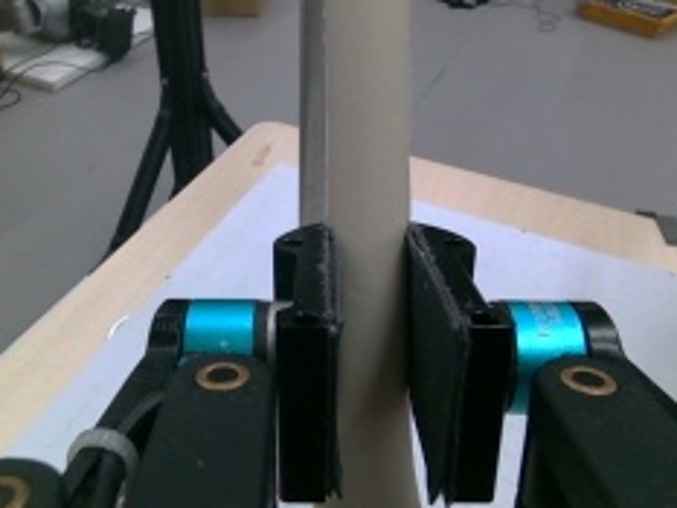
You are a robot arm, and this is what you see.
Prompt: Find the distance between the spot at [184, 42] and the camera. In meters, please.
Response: approximately 1.30 metres

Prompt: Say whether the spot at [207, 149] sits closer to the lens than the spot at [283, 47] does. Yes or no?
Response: yes

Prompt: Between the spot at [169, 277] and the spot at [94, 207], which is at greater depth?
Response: the spot at [94, 207]

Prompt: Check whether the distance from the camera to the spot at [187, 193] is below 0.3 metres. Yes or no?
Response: no

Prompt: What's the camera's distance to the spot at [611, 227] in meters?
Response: approximately 0.63 metres

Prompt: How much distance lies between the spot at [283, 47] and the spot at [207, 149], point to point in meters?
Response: approximately 1.11 metres

